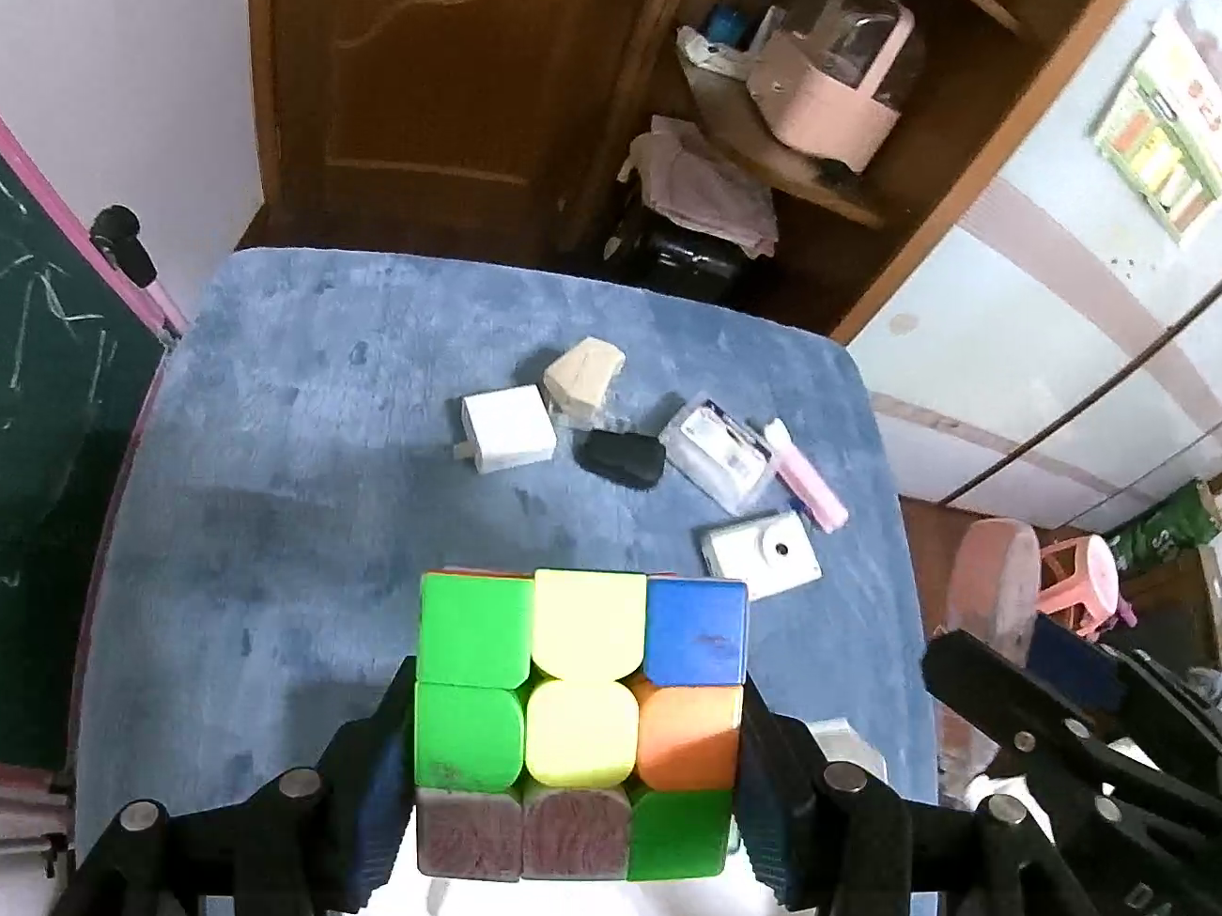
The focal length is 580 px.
**Question:** Looking at this photo, what's the depth of the puzzle cube (centimetres)?
**Answer:** Depth: 9.0 cm.

**Question:** Please work out how wide the puzzle cube is. Measure in centimetres.
**Answer:** 1.8 cm

